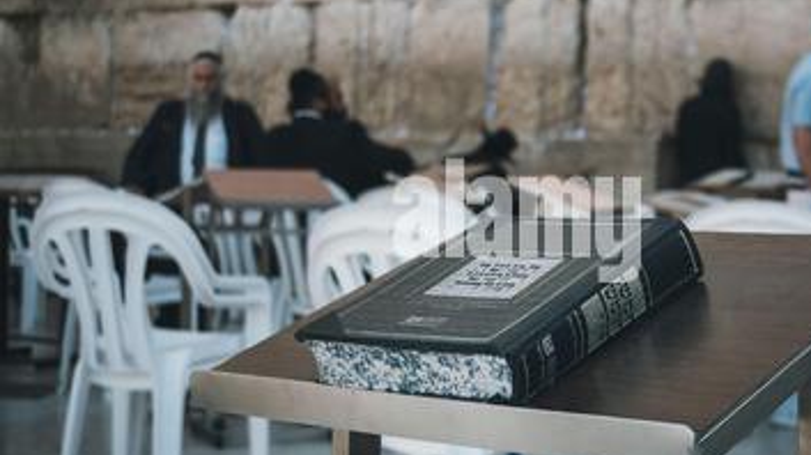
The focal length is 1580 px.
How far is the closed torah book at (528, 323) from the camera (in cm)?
148.5
